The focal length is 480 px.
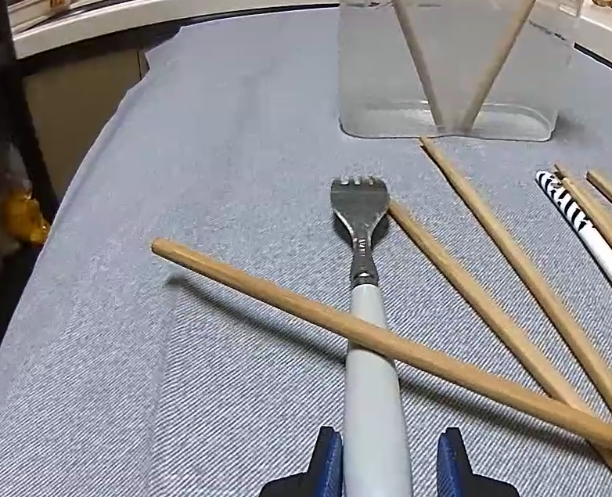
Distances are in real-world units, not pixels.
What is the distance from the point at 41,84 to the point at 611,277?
32.80 inches

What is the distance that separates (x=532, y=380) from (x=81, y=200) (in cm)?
24.1

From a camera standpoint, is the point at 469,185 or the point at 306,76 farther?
the point at 306,76

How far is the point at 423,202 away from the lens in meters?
0.22

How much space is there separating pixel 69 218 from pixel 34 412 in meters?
0.13

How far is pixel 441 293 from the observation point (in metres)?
0.17

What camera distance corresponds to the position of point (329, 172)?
24.8 cm

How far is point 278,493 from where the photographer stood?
8.8 centimetres

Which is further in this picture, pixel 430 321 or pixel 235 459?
pixel 430 321

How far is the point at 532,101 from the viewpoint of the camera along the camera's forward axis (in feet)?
0.90

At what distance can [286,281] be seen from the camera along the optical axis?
0.597 feet

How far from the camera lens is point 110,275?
0.636ft

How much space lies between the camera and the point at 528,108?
27.6 cm

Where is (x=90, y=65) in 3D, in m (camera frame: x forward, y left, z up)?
(0.687, 0.356, 0.302)

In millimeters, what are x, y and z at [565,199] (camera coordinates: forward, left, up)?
(213, -126, 28)

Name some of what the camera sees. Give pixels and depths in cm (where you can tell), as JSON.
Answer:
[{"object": "grey mat", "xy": [117, 360], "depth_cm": 15.5}, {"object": "fork", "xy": [376, 437], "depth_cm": 11.7}, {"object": "clear plastic container", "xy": [462, 8]}]

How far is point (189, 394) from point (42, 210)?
79.3 cm

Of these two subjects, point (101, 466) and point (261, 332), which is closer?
point (101, 466)
